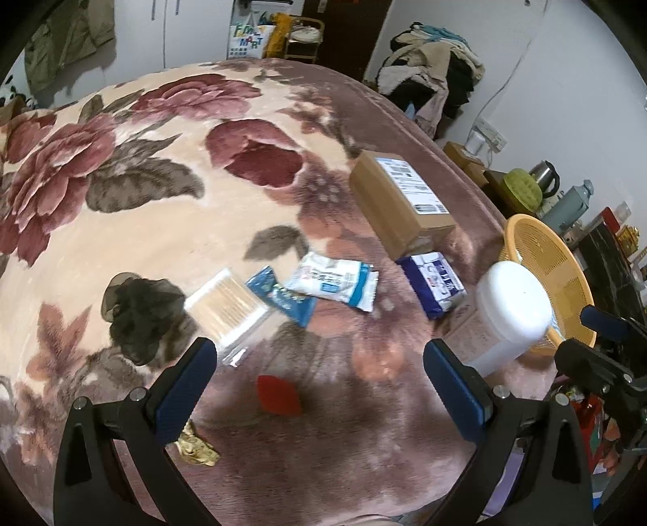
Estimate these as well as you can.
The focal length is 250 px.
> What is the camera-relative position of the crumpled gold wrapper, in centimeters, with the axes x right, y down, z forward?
(-12.6, 17.3, 17.7)
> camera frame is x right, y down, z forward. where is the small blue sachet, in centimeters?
(-4.3, 2.8, 26.6)
